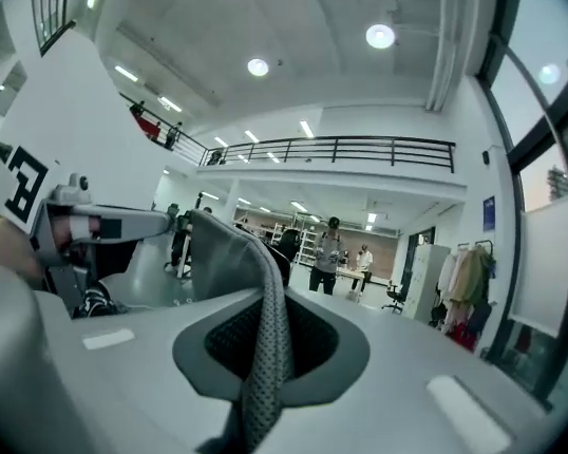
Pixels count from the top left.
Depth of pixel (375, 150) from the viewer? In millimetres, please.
Approximately 2882 mm.

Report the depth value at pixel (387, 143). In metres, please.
That's 2.757 m.

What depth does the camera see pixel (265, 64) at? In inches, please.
Depth: 101.8 in.

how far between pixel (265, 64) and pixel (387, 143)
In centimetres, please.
Approximately 330.6 cm.

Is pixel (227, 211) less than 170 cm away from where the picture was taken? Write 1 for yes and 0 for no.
0

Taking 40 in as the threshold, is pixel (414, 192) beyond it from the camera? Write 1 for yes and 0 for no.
1

